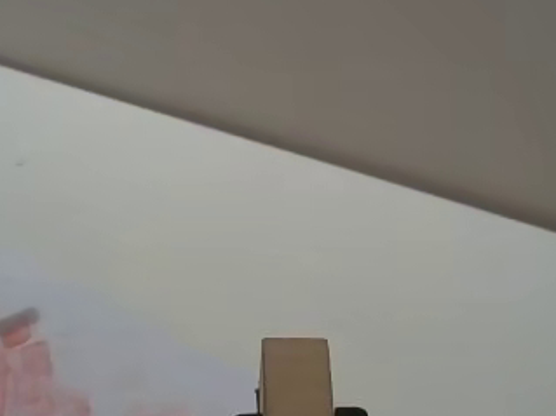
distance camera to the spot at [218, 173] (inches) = 16.2
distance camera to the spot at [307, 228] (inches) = 14.7
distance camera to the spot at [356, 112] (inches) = 15.8
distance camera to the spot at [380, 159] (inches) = 16.2
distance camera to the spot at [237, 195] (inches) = 15.6
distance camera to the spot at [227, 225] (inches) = 14.8
